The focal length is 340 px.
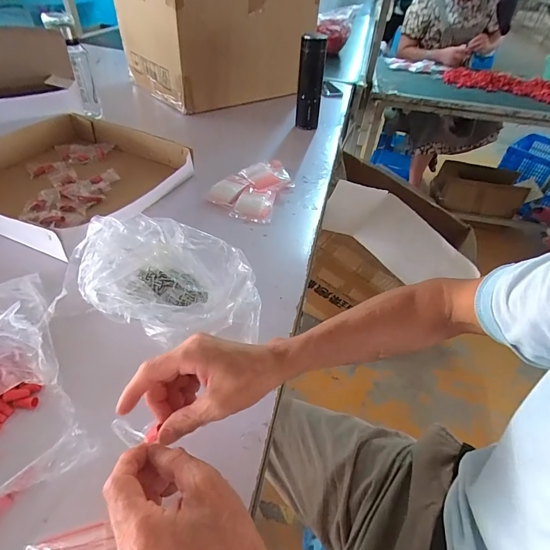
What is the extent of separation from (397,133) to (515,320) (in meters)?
2.335

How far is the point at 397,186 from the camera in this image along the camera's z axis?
1278 mm

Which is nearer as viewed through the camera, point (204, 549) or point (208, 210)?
point (204, 549)

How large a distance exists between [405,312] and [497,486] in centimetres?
17.1

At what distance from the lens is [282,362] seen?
32.2 centimetres

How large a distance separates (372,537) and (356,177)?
1.040 m

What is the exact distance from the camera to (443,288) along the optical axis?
394 millimetres

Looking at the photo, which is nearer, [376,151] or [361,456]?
[361,456]

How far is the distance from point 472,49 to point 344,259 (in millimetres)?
1679

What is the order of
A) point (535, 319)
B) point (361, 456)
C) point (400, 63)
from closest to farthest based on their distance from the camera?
point (535, 319), point (361, 456), point (400, 63)

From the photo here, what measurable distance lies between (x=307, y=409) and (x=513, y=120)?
162.0cm

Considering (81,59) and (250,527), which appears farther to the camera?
(81,59)

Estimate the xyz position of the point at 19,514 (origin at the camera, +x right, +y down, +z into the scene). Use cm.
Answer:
(-22.0, 20.6, 29.2)

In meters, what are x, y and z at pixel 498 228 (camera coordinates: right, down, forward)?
(1.378, -0.288, 2.095)

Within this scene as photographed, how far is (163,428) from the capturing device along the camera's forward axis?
29.5cm

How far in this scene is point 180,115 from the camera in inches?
40.93

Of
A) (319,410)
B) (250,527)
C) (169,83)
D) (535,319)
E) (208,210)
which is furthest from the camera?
(169,83)

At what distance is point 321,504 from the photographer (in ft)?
1.546

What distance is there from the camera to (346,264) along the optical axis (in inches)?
42.45

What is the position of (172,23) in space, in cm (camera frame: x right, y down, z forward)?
(-26.3, -64.7, 87.4)

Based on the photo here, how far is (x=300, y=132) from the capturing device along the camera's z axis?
1.026m

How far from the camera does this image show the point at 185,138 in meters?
1.133

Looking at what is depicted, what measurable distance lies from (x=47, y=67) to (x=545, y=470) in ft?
3.851
